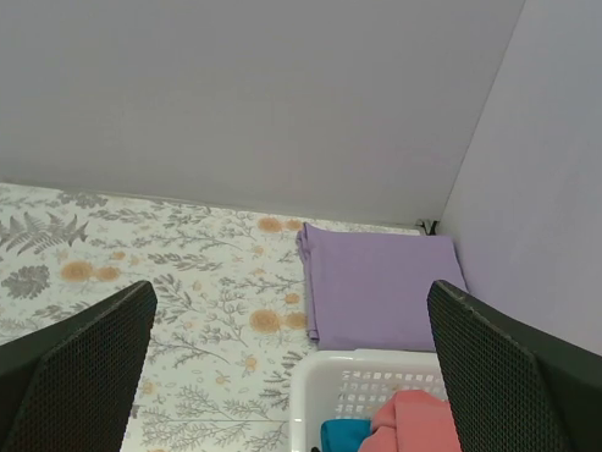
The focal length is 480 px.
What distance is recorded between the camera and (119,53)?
0.68 meters

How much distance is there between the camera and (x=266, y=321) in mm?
610

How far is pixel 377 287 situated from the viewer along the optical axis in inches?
25.43

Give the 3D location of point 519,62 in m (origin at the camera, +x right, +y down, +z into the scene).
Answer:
(0.289, -0.215, 0.634)

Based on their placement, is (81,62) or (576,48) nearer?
(576,48)

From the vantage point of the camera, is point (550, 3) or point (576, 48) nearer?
point (576, 48)

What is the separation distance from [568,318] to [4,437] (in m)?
0.52

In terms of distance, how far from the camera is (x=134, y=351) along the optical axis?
13.0cm

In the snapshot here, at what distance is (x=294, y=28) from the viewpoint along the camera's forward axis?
658 millimetres

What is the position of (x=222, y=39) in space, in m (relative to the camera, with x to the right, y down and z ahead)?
(-0.109, -0.260, 0.667)

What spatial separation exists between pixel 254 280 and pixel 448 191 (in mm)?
371

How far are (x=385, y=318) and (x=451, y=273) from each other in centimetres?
15.0

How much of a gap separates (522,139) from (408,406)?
1.233 ft

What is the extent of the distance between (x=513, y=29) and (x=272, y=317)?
1.661 ft

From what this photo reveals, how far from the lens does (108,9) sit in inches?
25.37

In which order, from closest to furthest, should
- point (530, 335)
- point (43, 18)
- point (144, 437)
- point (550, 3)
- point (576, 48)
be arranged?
point (530, 335) < point (144, 437) < point (576, 48) < point (550, 3) < point (43, 18)

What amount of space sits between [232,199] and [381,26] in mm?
363

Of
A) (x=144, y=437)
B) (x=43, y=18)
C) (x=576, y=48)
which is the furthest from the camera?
(x=43, y=18)

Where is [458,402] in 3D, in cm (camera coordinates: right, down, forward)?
(4.1, 4.6, 12.3)

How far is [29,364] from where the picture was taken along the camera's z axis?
0.269 feet

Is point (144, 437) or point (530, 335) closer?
point (530, 335)

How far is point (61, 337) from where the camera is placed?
96mm

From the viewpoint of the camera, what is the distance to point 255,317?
61.3cm
